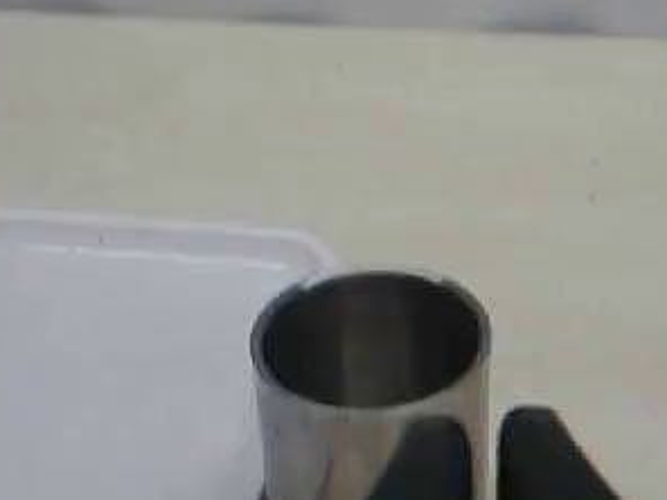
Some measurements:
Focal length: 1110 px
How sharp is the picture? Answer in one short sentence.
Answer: The picture is soft and somewhat blurry, with little fine detail.
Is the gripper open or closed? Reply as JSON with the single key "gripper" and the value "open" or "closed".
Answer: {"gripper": "open"}
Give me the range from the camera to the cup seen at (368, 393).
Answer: around 38.0 cm
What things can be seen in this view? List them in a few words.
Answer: metal cup, white tray, black gripper fingers, pale tabletop
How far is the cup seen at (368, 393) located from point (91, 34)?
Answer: around 40.0 cm
